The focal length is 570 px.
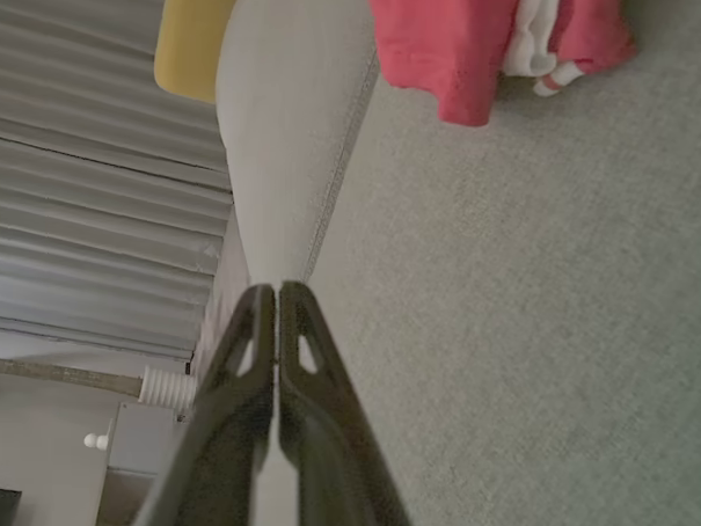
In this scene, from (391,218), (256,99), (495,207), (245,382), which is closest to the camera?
(245,382)

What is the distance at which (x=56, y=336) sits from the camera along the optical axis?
12.820 ft

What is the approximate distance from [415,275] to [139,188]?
12.190 feet

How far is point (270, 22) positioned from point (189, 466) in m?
1.149

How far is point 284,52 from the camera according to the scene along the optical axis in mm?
848

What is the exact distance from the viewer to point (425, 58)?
248mm

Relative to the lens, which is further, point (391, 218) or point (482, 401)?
point (391, 218)

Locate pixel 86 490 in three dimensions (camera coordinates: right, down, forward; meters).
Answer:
(-1.373, 1.193, 2.829)

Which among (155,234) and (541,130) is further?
(155,234)

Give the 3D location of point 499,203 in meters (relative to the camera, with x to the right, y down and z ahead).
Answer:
(0.054, -0.022, 0.218)

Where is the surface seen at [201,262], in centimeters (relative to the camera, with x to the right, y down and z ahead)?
(-105.8, -0.4, 395.4)

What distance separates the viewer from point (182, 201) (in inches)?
148.03

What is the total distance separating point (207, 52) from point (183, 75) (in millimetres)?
162

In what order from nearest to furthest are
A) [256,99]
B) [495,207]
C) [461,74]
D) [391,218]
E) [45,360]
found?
[461,74], [495,207], [391,218], [256,99], [45,360]

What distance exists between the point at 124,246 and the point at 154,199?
0.400 meters

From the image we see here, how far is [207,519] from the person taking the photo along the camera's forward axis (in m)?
0.061

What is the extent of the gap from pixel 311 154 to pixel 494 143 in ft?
1.374

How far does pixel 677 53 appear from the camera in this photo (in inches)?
6.38

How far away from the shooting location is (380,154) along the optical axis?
1.129ft

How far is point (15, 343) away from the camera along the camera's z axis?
369.8 cm

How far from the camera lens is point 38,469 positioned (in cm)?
282.9

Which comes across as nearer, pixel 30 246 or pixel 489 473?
pixel 489 473

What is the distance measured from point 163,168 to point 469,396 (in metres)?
3.721
